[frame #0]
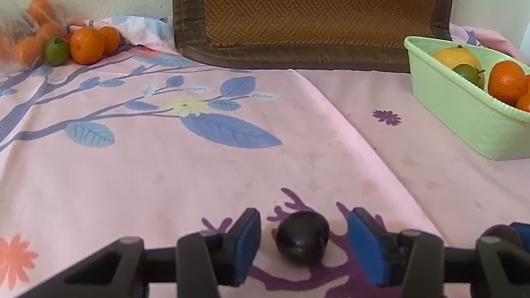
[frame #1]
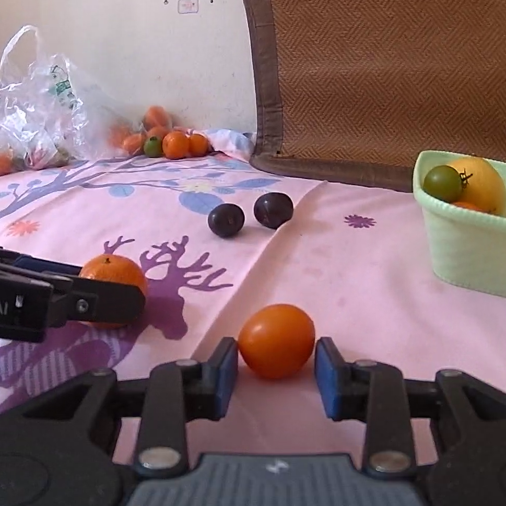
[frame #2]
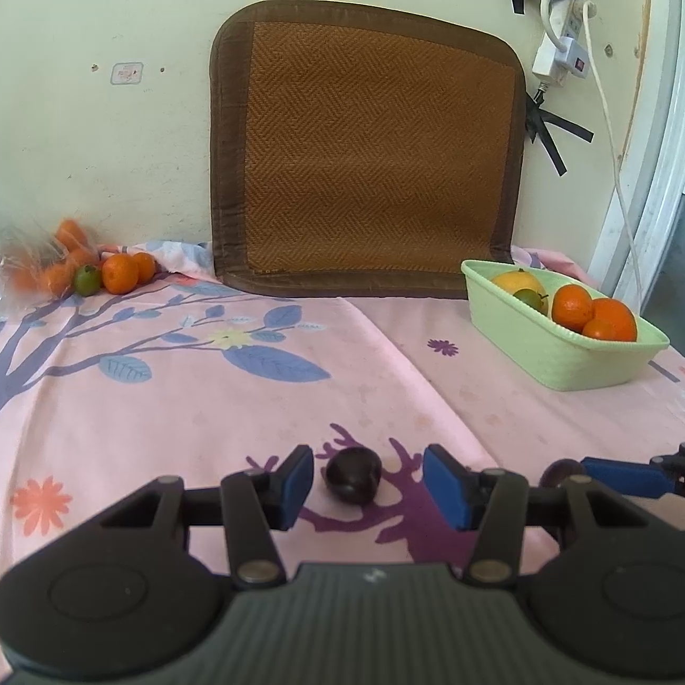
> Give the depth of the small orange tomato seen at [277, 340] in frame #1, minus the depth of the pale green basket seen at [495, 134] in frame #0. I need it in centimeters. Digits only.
-11.7
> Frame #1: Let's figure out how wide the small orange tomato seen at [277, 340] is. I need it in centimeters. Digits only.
2.9
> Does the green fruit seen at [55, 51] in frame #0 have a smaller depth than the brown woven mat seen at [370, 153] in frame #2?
Yes.
